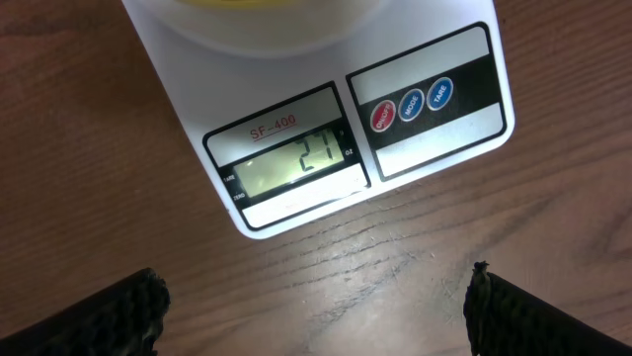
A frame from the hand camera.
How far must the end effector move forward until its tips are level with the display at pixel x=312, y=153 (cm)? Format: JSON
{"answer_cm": 7.5}
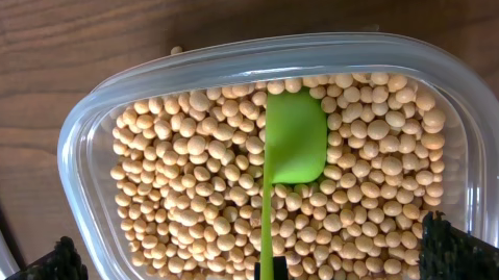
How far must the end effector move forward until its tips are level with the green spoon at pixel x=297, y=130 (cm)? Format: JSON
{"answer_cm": 4.9}
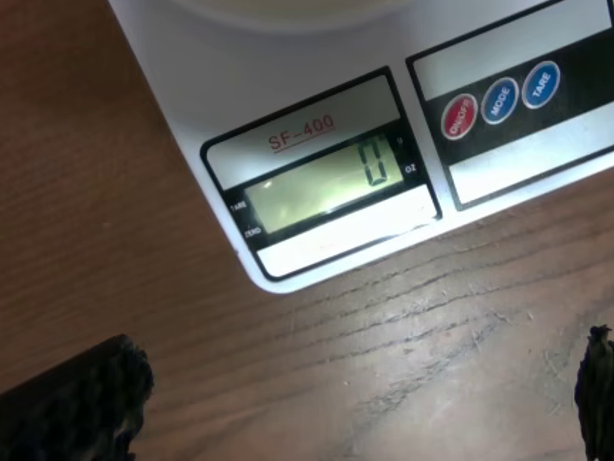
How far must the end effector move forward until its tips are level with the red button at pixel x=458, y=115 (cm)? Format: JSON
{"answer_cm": 8.0}
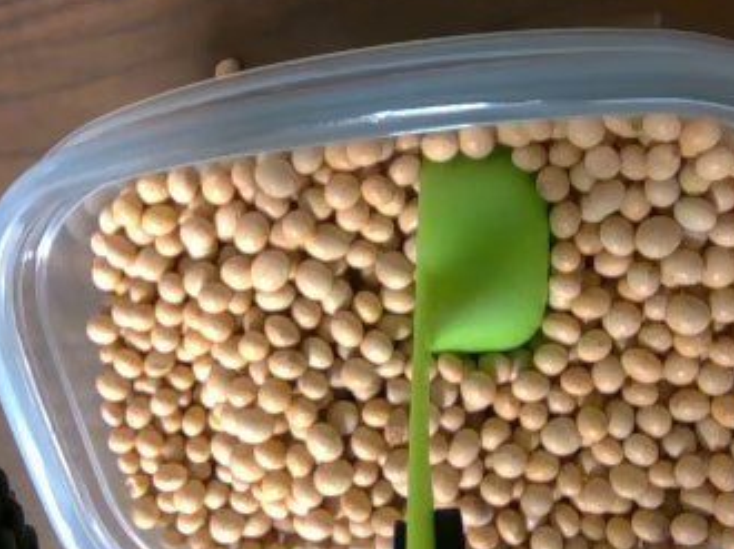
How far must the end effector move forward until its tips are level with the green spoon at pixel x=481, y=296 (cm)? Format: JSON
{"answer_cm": 4.5}
